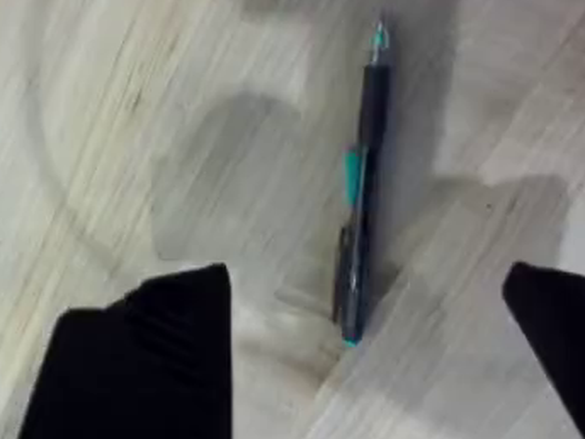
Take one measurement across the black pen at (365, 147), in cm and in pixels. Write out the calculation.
Physical size ≈ 14.6 cm
Endpoints: (347, 342), (378, 20)
Apparent size = √((378 − 347)² + (342 − 20)²) = 323 px
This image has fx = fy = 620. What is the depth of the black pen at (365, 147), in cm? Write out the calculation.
Depth = focal length × physical size ÷ apparent size = 620 × 14.6 ÷ 323 = 28.0 cm
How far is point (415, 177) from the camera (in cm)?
27.9
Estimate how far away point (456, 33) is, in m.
0.259
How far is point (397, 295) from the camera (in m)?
0.296
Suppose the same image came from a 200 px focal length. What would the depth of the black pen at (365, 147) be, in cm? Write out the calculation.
Depth = focal length × physical size ÷ apparent size = 200 × 14.6 ÷ 323 = 9.0 cm
